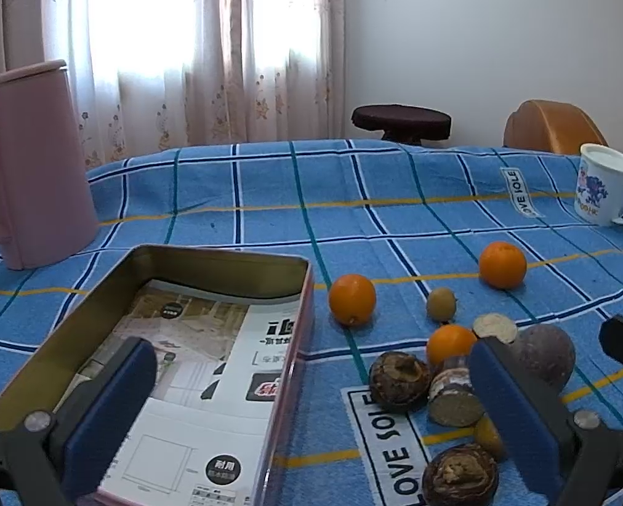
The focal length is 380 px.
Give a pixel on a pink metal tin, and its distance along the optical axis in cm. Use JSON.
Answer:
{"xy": [175, 365], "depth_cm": 23.6}

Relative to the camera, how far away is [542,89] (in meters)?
1.986

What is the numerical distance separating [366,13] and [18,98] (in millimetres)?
2574

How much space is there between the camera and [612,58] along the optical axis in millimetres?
1660

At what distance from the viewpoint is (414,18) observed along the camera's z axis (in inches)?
84.03

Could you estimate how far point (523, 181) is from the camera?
482 mm

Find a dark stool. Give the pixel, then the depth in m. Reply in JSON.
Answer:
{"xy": [400, 119], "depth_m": 2.009}

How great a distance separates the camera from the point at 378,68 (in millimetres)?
2388

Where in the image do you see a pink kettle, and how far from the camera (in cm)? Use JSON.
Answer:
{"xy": [13, 162], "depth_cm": 28.7}

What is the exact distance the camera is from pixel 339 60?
88.78 inches

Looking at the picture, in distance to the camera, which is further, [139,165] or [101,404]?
[139,165]

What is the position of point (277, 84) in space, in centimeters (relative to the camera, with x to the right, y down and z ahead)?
(-17.4, -86.5, 179.7)

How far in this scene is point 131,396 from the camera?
0.293 ft

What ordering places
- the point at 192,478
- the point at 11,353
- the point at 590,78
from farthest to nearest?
the point at 590,78 > the point at 11,353 > the point at 192,478

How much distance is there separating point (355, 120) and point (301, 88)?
0.368m

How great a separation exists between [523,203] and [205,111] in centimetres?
125.5

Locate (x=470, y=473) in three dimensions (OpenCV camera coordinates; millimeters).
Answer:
(76, 107, 146)

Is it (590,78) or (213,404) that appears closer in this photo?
(213,404)

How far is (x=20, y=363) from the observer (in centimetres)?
21.4

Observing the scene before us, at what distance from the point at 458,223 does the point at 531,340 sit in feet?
0.828
